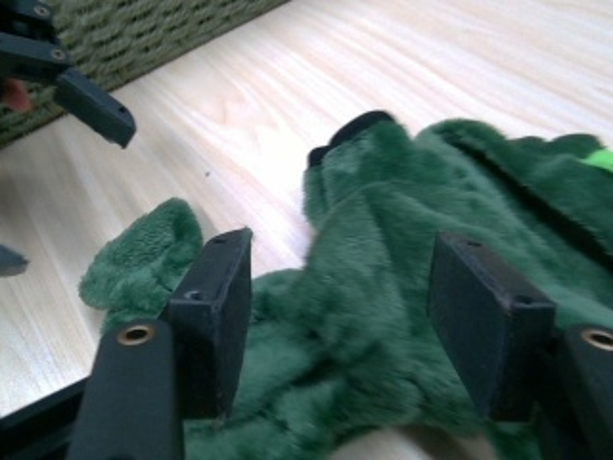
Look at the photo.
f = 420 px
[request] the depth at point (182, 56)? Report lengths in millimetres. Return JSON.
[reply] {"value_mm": 325}
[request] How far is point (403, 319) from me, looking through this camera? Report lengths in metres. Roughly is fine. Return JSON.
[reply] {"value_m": 0.14}
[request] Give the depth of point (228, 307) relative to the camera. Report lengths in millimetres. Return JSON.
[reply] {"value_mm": 76}
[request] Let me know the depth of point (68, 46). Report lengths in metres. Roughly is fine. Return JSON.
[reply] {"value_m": 0.27}
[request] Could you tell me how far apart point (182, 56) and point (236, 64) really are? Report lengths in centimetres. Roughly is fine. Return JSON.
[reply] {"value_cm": 5}
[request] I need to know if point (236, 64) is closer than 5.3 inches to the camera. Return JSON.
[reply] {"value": false}
